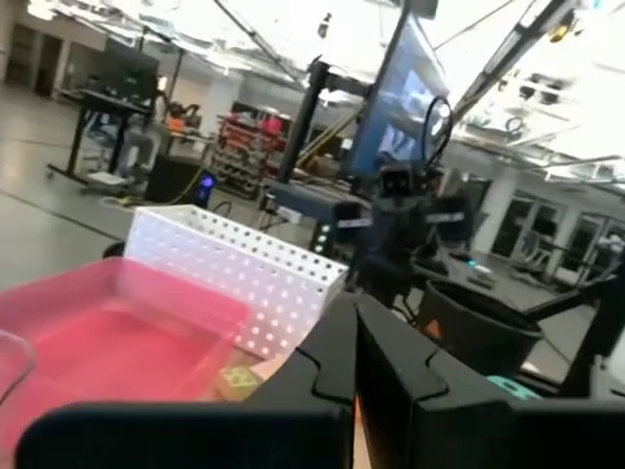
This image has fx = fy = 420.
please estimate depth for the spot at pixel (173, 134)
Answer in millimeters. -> I'd say 5095mm.
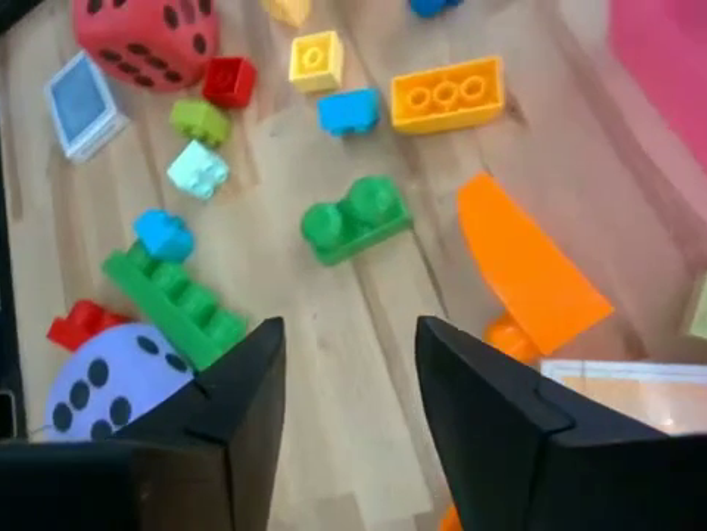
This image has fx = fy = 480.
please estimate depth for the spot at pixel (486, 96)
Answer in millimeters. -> I'd say 284mm.
